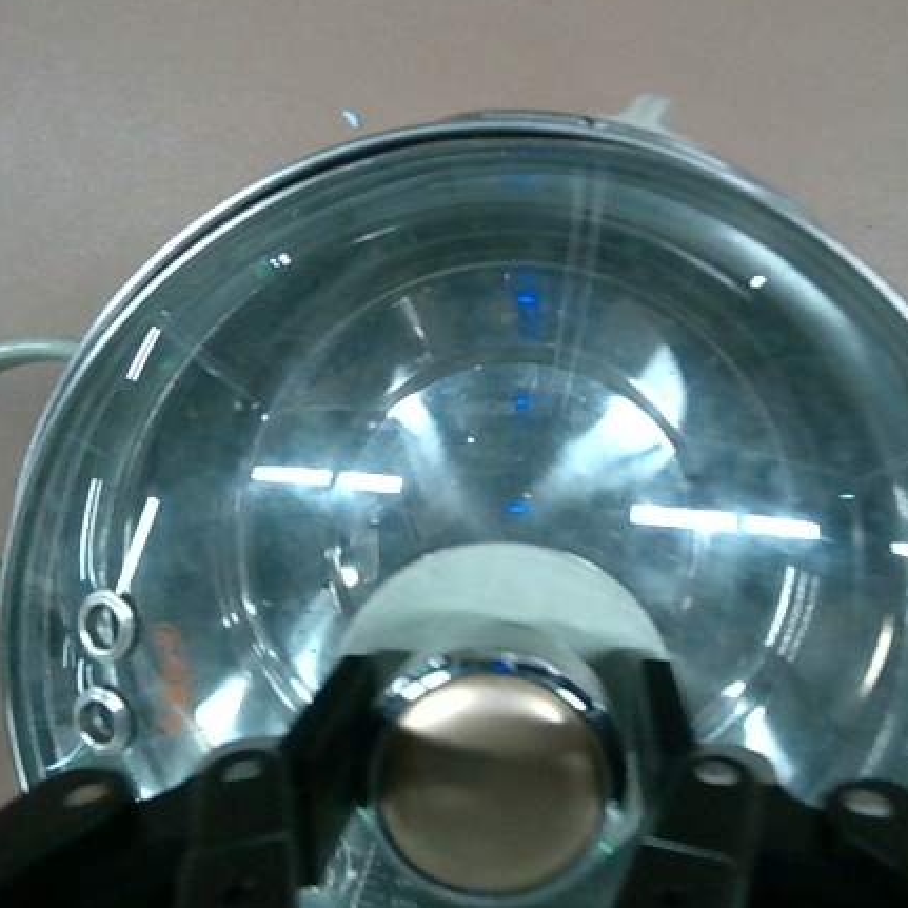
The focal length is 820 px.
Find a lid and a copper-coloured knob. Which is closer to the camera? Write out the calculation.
Lid: at (512, 435), depth: about 21.7 cm
Copper-coloured knob: at (494, 774), depth: about 13.5 cm
Compare the depths: 13.5 < 21.7
Closer: copper-coloured knob
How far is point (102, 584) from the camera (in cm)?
19.8
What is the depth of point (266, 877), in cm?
8.6
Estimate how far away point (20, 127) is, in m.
0.31
